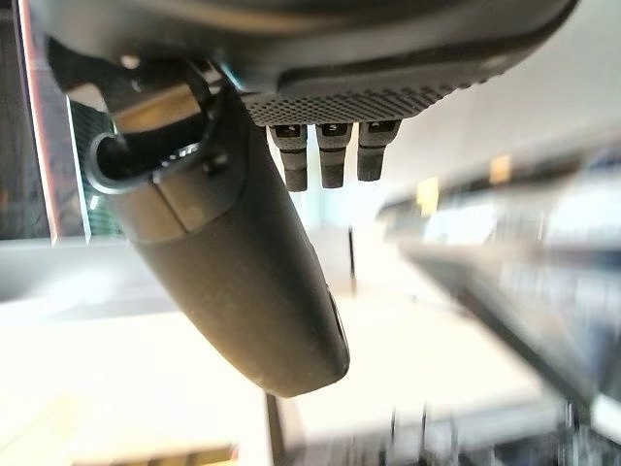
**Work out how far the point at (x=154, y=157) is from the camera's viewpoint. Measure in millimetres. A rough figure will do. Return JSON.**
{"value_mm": 54}

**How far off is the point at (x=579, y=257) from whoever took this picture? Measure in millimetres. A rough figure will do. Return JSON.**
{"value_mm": 202}

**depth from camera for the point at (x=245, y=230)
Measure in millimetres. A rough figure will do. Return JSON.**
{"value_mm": 61}

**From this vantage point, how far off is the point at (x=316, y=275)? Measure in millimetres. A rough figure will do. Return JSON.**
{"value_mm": 89}

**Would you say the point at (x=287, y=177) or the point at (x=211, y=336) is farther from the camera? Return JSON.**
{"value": "point at (x=287, y=177)"}

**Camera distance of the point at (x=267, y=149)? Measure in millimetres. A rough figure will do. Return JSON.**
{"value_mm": 68}

